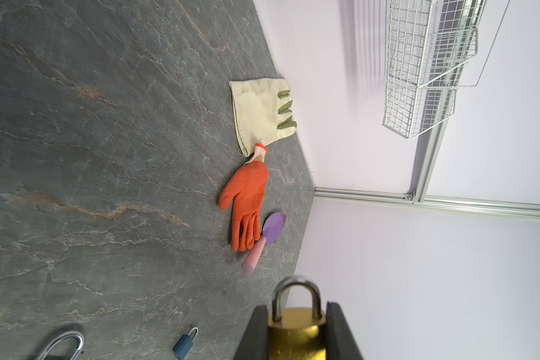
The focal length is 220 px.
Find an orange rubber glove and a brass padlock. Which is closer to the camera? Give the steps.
Orange rubber glove: pixel (245, 187), depth ≈ 42.4 cm
Brass padlock: pixel (295, 324), depth ≈ 7.8 cm
Comparison: 7.8 < 42.4
Closer: brass padlock
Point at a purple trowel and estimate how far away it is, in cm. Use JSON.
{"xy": [273, 225], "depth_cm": 56.8}
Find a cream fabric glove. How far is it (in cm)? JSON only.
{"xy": [262, 98], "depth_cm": 46.7}
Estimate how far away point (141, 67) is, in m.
0.254
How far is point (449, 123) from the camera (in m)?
0.554
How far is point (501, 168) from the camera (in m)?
0.622
